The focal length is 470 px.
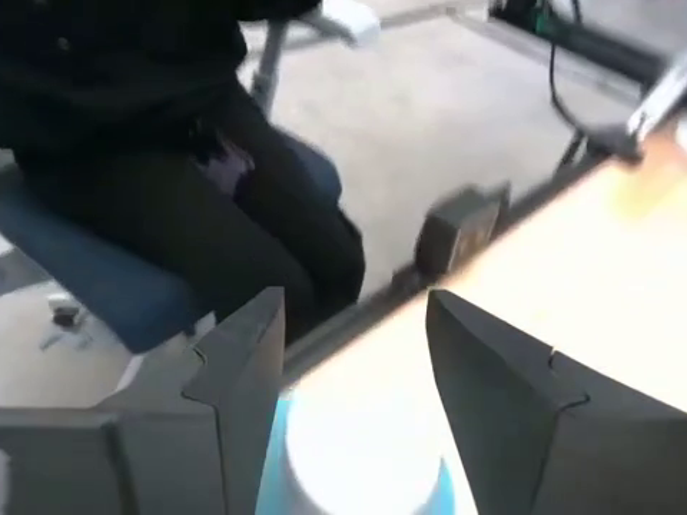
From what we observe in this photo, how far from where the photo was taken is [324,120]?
199.2 centimetres

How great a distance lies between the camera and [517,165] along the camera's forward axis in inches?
75.67

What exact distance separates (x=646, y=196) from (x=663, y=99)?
0.15 meters

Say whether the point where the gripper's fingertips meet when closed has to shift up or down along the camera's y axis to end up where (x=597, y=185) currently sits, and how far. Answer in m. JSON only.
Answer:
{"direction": "up", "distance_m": 0.084}

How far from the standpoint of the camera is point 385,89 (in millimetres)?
2231

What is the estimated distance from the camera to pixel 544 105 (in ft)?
7.52

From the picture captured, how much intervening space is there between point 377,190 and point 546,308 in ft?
4.65

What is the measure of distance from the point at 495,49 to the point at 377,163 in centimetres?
140.3

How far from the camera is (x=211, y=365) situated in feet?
0.23

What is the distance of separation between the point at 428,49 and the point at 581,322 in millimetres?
2595

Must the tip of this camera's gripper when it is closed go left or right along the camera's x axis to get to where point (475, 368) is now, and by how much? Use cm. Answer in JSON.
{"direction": "right", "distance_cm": 1.8}

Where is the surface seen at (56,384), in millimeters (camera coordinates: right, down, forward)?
(-659, 291, 1025)

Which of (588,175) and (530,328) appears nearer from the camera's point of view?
(530,328)

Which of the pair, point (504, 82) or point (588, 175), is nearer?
point (588, 175)

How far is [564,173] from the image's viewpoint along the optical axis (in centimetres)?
43.2

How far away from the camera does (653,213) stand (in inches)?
15.99

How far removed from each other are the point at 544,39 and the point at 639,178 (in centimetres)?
30.1

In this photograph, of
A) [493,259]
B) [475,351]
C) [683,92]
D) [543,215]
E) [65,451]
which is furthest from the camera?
[683,92]

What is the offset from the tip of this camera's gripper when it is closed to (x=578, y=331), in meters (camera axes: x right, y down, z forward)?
(0.149, 0.029, 0.201)

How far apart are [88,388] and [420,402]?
101.6cm

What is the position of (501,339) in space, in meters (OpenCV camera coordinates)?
(0.026, 0.014, 0.079)

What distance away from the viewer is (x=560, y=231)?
0.38 metres

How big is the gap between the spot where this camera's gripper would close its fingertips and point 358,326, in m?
0.18

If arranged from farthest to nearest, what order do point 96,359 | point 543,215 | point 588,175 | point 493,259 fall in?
point 96,359, point 588,175, point 543,215, point 493,259

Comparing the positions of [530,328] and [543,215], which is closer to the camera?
[530,328]

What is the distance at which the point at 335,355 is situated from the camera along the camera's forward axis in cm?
27.4

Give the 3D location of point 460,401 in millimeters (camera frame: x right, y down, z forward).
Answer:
(22, 27, 88)
